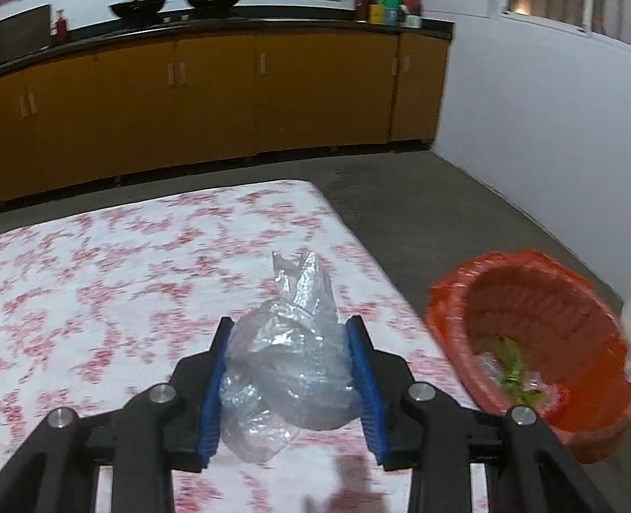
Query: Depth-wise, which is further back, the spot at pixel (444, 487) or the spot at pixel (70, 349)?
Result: The spot at pixel (70, 349).
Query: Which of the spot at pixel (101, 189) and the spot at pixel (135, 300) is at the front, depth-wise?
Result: The spot at pixel (135, 300).
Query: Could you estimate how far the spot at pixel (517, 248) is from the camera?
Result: 135.1 cm.
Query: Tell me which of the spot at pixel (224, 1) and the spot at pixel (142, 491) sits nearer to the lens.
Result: The spot at pixel (142, 491).
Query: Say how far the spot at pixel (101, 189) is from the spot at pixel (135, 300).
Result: 157.9 cm.
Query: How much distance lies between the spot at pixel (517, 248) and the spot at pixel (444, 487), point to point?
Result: 156.3 cm.
